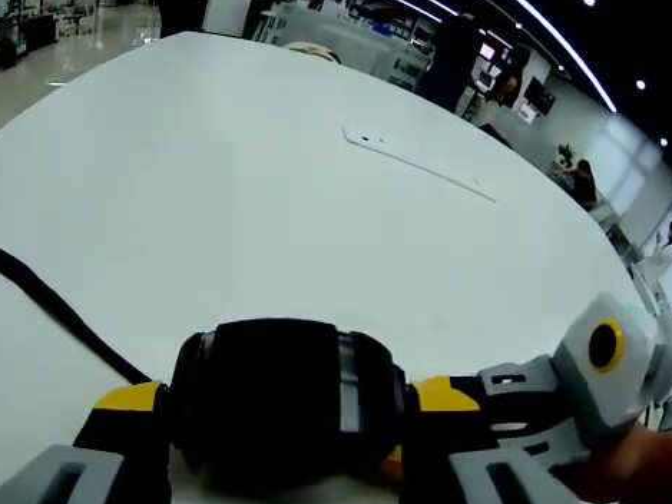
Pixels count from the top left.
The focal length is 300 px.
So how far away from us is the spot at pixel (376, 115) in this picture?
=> around 53.6 centimeters
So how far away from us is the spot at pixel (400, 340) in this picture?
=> around 20.3 centimeters
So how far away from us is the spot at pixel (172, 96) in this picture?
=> around 32.3 centimeters
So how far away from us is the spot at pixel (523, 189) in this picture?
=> around 66.5 centimeters
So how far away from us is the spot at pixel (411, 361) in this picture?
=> around 19.4 centimeters
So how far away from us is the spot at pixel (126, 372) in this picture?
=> around 11.7 centimeters
